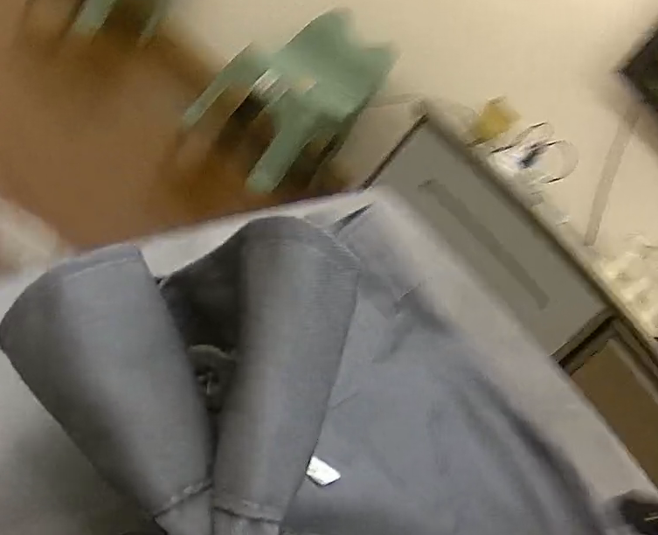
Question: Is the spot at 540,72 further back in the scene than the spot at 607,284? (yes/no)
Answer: yes

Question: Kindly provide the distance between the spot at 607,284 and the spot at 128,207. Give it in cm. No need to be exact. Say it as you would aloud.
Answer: one hundred five centimetres

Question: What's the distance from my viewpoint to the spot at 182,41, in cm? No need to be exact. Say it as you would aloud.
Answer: two hundred two centimetres

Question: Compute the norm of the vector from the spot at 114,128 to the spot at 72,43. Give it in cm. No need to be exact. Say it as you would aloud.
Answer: forty-four centimetres

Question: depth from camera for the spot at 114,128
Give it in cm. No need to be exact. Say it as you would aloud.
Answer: one hundred forty centimetres

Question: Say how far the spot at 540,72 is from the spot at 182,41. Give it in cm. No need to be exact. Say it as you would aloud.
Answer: one hundred twelve centimetres

